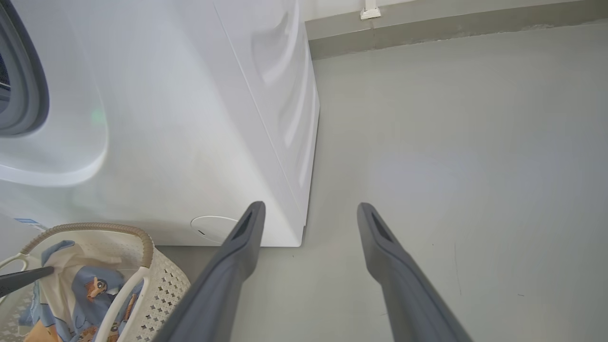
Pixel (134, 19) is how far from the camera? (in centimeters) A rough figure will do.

13 centimeters

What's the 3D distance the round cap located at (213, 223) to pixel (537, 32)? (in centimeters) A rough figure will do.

96 centimeters

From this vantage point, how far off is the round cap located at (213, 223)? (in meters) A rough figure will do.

0.32 meters

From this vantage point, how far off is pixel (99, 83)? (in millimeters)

165 millimeters

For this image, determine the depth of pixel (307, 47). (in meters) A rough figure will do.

0.48 meters

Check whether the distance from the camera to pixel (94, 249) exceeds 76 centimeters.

no

